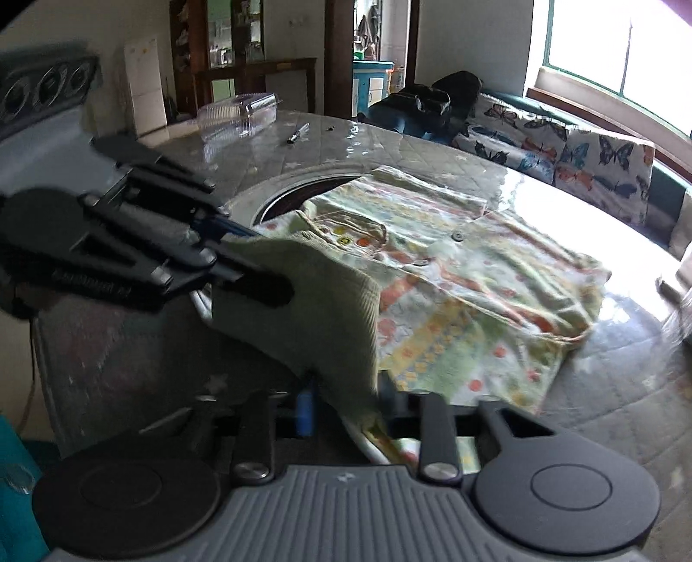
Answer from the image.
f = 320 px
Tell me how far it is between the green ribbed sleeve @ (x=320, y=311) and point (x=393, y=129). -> Somewhere around 146.2 cm.
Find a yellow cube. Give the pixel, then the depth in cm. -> I can't spot any yellow cube.
